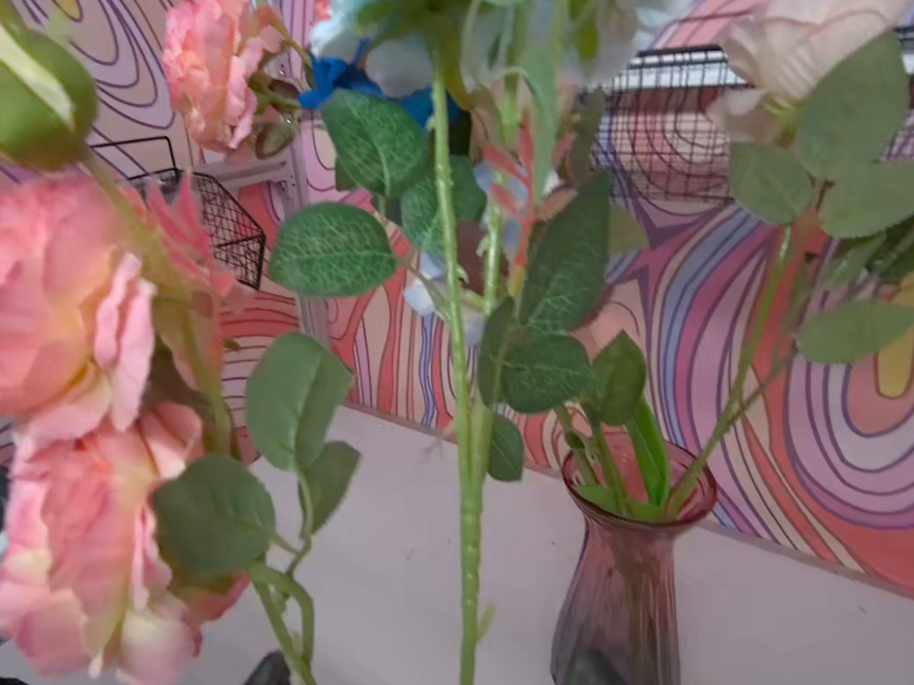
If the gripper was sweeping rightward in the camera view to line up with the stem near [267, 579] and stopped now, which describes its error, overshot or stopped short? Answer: overshot
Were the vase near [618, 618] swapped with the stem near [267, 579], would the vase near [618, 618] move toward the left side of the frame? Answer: yes
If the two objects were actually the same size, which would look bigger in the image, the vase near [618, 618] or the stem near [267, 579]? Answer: the stem
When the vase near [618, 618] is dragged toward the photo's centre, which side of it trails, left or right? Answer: right
